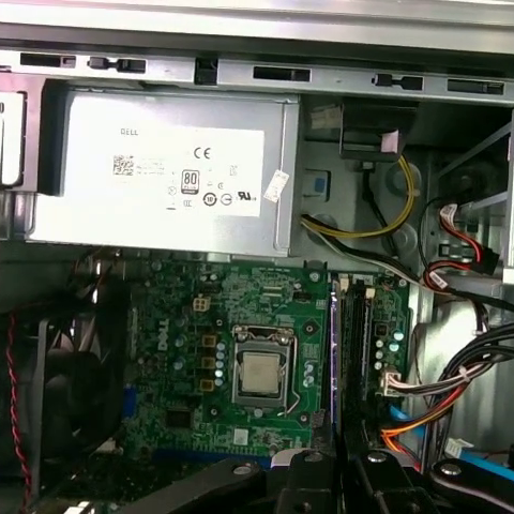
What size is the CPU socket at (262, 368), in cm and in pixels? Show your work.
Physical size ≈ 6.6 cm
Edge pixels: (261, 407), (265, 327)
Size in pixels = √((265 - 261)² + (407 - 327)²) = 80 px
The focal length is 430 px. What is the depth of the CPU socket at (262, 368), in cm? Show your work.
Distance = focal length · physical size / size in pixels = 430 · 6.6 / 80 = 35.5 cm
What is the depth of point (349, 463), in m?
0.113
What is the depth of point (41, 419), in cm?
21.1
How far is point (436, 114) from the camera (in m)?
0.230
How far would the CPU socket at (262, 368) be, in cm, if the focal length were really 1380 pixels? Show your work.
Distance = focal length · physical size / size in pixels = 1380 · 6.6 / 80 = 113.8 cm
